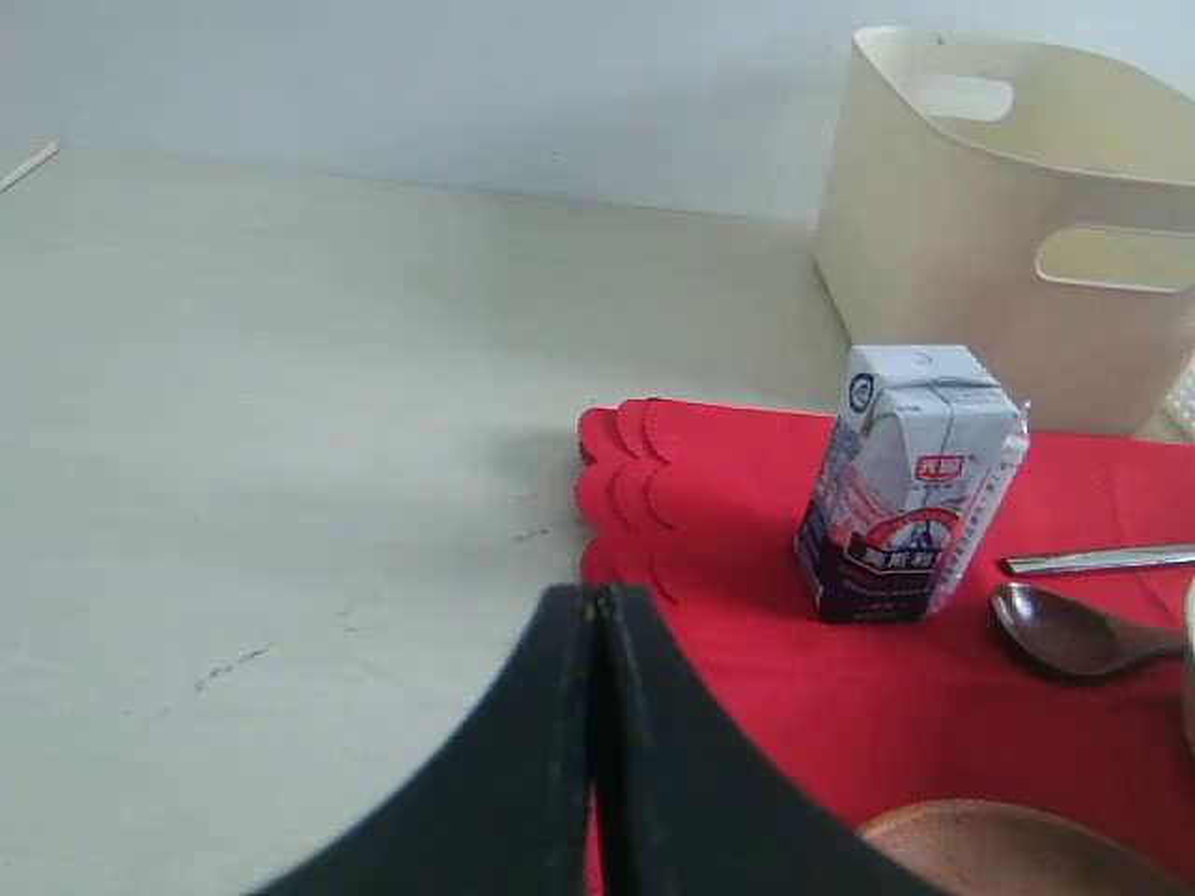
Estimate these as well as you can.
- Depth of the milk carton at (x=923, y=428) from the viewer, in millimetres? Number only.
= 294
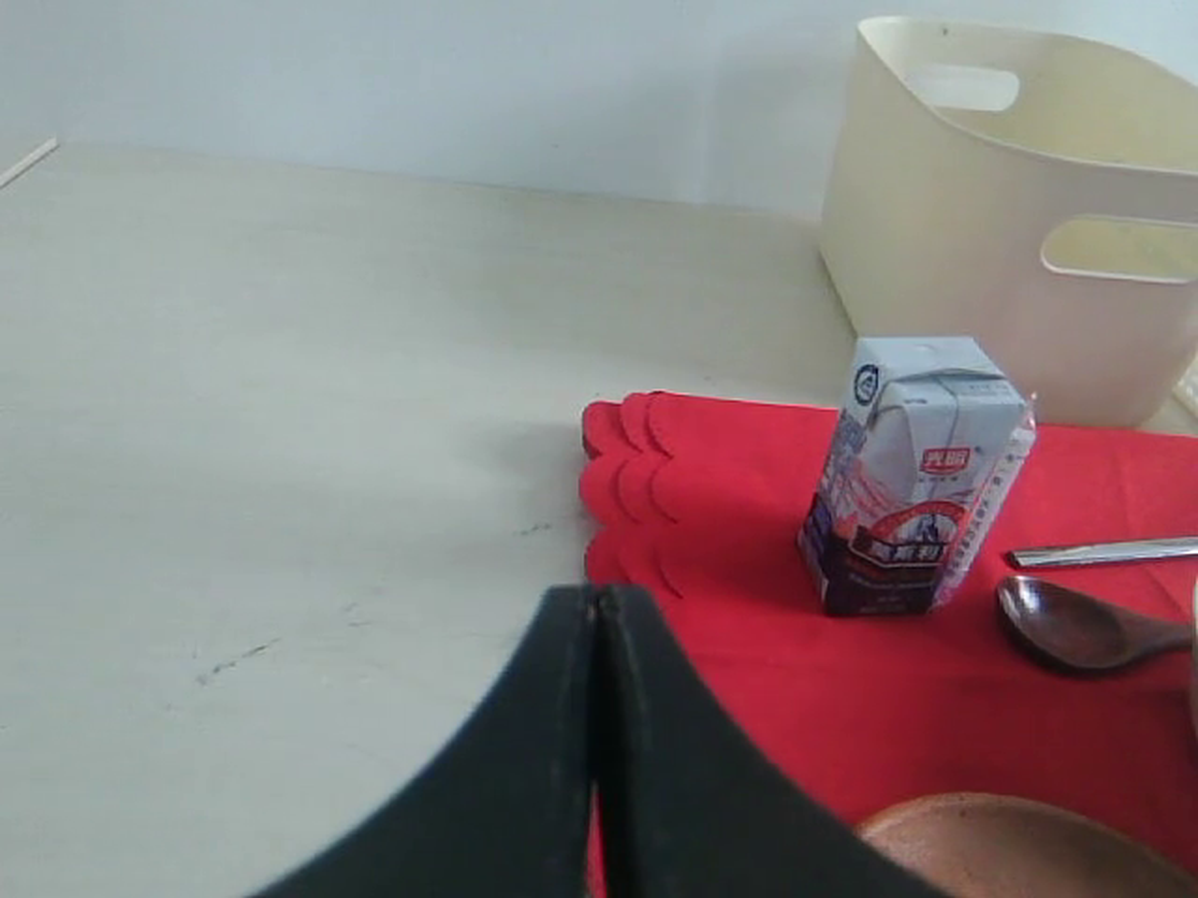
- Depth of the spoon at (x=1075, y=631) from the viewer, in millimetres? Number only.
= 349
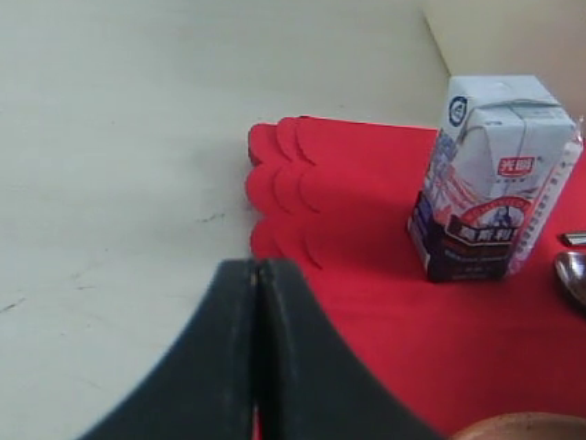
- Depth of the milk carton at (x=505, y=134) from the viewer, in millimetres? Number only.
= 291
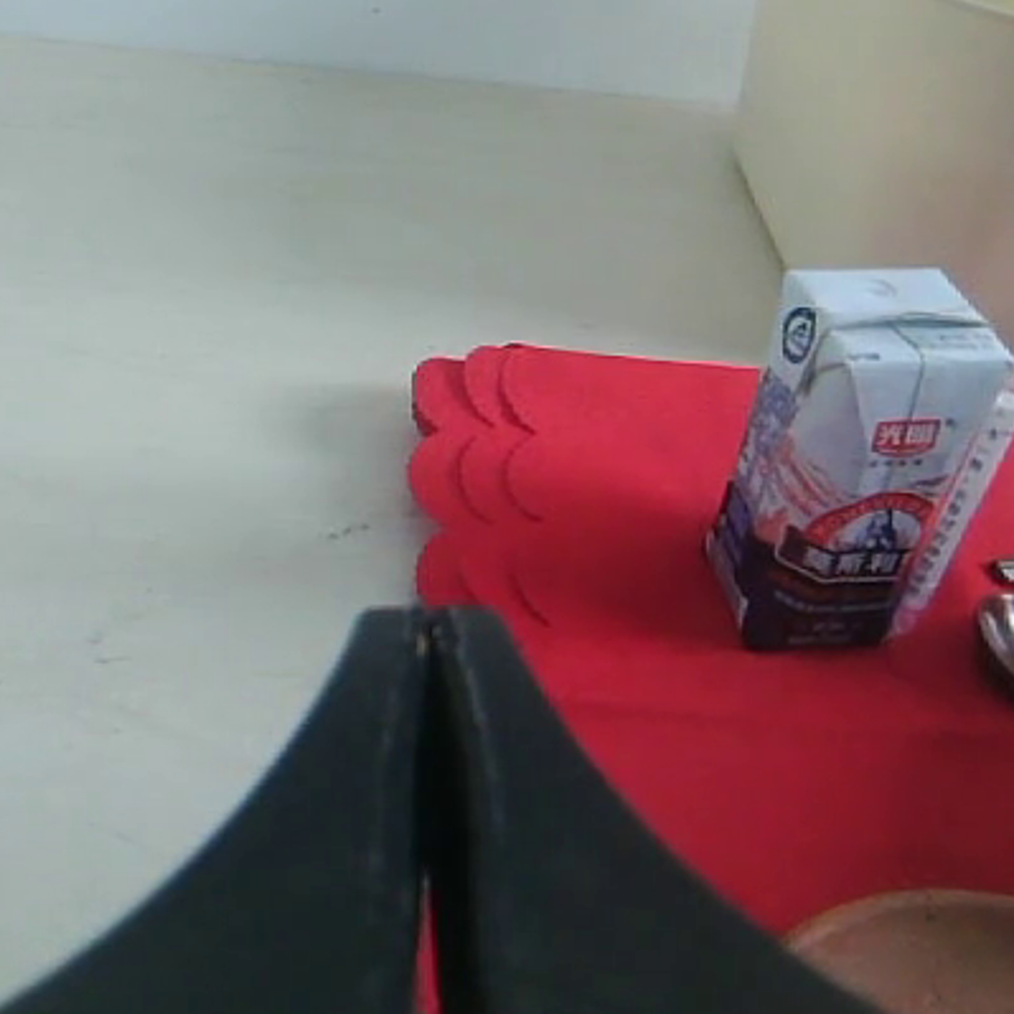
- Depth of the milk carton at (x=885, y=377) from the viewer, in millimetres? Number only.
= 291
